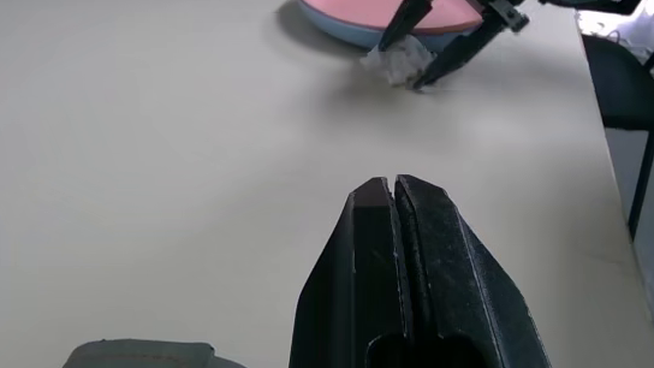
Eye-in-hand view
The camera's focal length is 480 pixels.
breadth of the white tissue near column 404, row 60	4 centimetres
